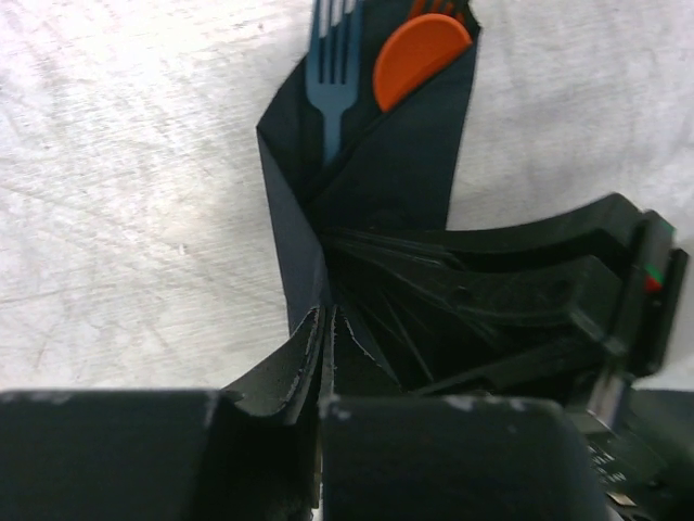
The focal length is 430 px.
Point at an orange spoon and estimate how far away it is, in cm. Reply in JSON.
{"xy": [427, 42], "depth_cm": 16.6}
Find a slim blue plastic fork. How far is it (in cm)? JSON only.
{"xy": [333, 54], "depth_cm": 17.8}
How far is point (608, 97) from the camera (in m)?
0.20
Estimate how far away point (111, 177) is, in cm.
19.2
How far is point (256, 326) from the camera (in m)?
0.24
